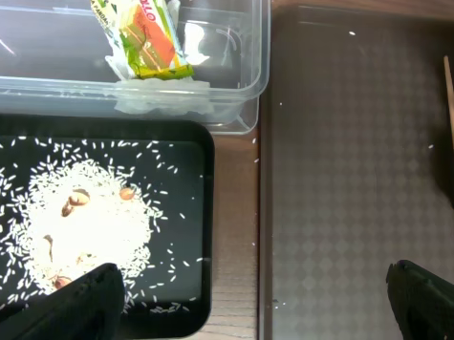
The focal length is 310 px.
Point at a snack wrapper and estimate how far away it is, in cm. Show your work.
Pixel: (133, 16)
Endpoints: (111, 46), (172, 25)
Size in pixels = sqrt((172 - 111)**2 + (46 - 25)**2) = 65 px
Physical size ~ 5.6 cm
Distance from the camera = focal length * physical size / size in pixels = 310 * 5.6 / 65 = 26.7 cm
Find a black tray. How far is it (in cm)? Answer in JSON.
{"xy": [184, 144], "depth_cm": 31.9}
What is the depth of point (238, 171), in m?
0.323
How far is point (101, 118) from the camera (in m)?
0.287
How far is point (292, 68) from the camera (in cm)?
34.9
